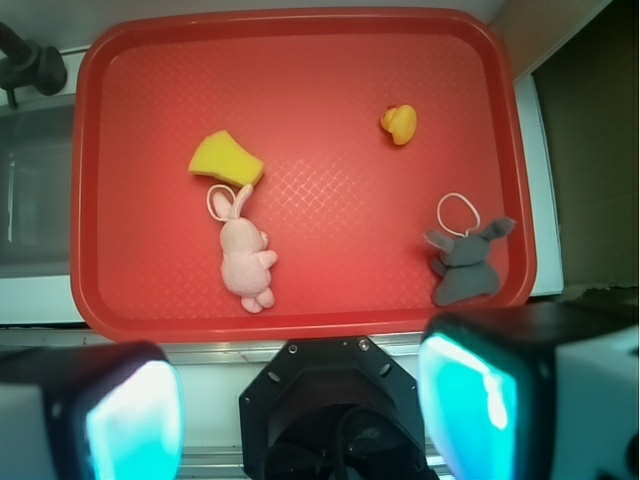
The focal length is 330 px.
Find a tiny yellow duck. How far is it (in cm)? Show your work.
Location: (400, 123)
Edge pixels: (390, 108), (412, 137)
Span in pixels = sqrt((412 - 390)**2 + (137 - 108)**2) = 36 px
Real span ~ 3.2 cm
Distance = focal length * real span / span in pixels = 330 * 3.2 / 36 = 29.3 cm
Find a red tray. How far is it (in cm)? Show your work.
Location: (300, 324)
Edge pixels: (72, 183), (523, 164)
Span in pixels = sqrt((523 - 72)**2 + (183 - 164)**2) = 451 px
Real span ~ 40.5 cm
Distance = focal length * real span / span in pixels = 330 * 40.5 / 451 = 29.6 cm
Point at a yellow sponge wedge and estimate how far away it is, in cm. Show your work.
Location: (227, 159)
Edge pixels: (196, 149), (263, 167)
Span in pixels = sqrt((263 - 196)**2 + (167 - 149)**2) = 69 px
Real span ~ 5.9 cm
Distance = focal length * real span / span in pixels = 330 * 5.9 / 69 = 28.2 cm
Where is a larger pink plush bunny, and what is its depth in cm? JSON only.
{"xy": [243, 254], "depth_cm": 26.9}
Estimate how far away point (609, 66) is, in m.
0.228
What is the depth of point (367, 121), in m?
0.305
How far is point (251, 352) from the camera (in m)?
0.297
